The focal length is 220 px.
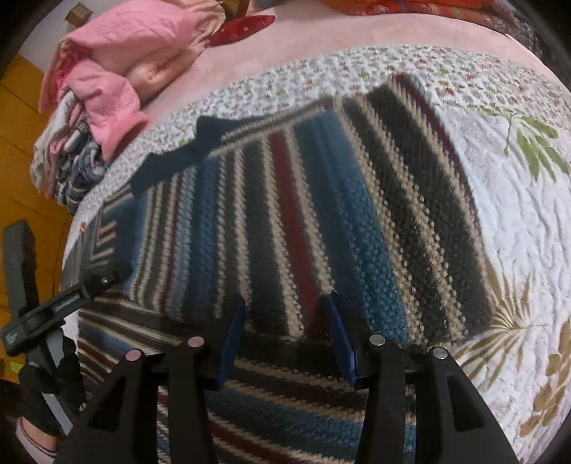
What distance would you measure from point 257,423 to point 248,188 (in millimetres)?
168

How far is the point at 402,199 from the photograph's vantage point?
0.099 meters

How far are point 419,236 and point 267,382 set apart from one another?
12.1cm

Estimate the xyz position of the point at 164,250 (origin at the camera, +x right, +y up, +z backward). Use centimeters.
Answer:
(-11.2, -0.7, -17.9)

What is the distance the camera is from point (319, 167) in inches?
5.22

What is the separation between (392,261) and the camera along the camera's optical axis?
97mm

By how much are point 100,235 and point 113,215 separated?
0.053m

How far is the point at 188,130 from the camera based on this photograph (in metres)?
0.265

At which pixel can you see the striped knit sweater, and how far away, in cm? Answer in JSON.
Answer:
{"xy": [285, 213], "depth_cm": 13.7}

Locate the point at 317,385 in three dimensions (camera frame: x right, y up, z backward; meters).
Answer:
(0.018, -0.082, -0.105)

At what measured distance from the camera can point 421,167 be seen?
0.095m

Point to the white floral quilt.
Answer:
[517,213]

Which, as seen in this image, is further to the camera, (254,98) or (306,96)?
(254,98)

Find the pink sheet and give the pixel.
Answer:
[321,32]

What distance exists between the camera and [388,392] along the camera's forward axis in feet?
0.158

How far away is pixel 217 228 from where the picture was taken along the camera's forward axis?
159 mm

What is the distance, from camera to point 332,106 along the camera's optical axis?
5.87 inches

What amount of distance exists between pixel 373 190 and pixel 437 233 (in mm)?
42

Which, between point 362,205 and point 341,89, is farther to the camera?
point 341,89

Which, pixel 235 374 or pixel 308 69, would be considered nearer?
pixel 235 374
